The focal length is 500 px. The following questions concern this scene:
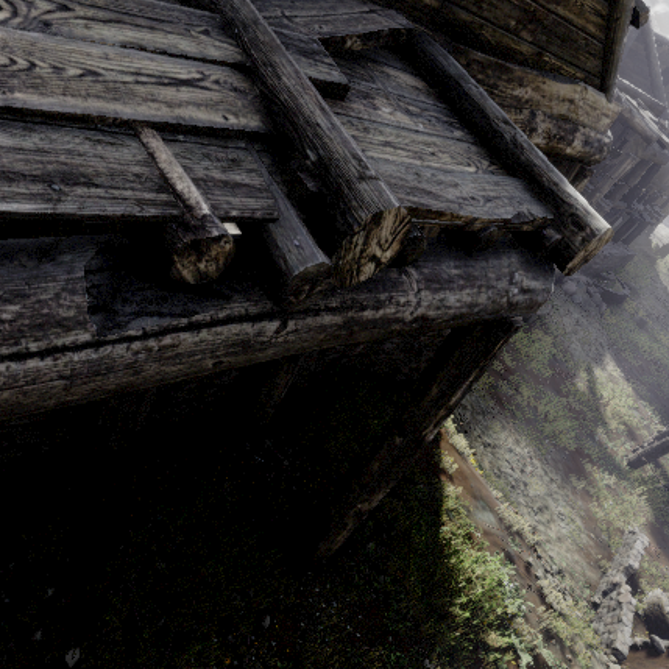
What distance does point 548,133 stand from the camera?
257 inches

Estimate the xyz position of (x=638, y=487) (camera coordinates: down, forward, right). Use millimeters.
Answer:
(4720, 16732, 9195)

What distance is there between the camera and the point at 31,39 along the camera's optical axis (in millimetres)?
1676

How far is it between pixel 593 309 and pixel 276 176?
25.3 m

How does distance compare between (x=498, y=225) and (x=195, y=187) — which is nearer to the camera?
(x=195, y=187)

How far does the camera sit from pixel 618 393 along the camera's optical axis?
19.4 meters

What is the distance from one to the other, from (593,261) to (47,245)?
90.9 feet

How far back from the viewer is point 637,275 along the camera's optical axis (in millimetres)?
31982

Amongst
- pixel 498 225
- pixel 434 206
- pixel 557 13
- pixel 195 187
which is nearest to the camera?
pixel 195 187

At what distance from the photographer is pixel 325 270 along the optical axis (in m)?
1.99

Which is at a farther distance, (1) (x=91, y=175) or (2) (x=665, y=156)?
(2) (x=665, y=156)

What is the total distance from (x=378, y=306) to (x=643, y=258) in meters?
39.7

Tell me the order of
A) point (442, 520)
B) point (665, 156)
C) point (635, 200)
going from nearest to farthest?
point (442, 520)
point (665, 156)
point (635, 200)

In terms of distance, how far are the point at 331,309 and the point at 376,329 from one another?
43cm

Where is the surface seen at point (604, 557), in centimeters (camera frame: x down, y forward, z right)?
(552, 1328, 652)

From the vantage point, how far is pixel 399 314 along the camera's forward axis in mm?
2752

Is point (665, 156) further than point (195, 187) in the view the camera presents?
Yes

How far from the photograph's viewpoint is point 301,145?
2.21 m

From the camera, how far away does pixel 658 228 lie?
5322 cm

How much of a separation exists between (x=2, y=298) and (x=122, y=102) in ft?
2.90

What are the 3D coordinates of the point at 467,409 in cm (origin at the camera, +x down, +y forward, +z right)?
(202, 1404, 345)

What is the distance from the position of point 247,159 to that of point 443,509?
6.99m

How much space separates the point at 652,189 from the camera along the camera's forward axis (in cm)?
3110
